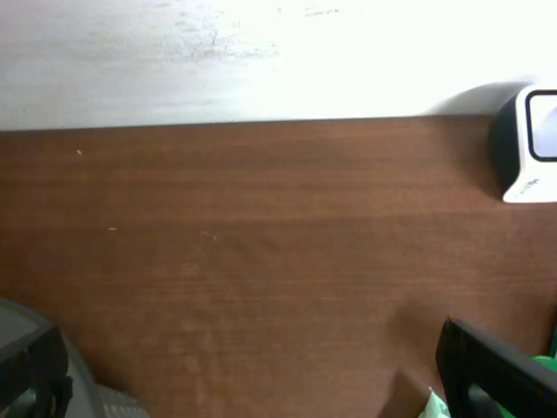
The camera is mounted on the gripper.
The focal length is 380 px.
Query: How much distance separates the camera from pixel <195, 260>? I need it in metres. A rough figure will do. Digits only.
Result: 0.45
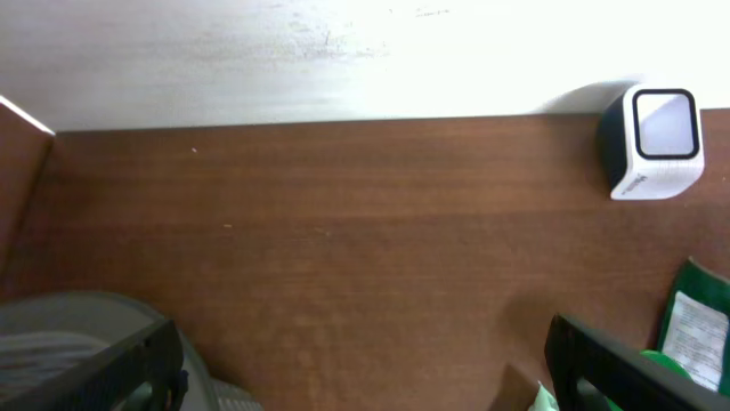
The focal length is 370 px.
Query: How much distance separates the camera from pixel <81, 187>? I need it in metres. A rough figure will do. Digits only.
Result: 0.50
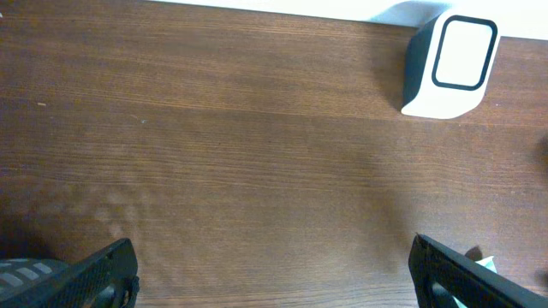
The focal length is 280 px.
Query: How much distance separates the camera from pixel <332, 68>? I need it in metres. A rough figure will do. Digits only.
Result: 0.41
